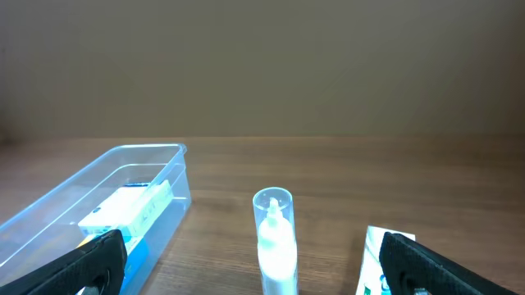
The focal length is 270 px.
- In order to align with the container located at [43, 233], should the arm translate left or right?
A: left
B: right
- A
- What left-right shift would put the TCP in line with the bottle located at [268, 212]? Measure in m.
- right 0.006 m
- Camera-to-container located at [43, 233] range?
A: 0.217 m
B: 0.305 m
- B
- How far ahead, along the approach direction, is the bottle from the gripper fingers?
A: 0.148 m
B: 0.084 m
- B
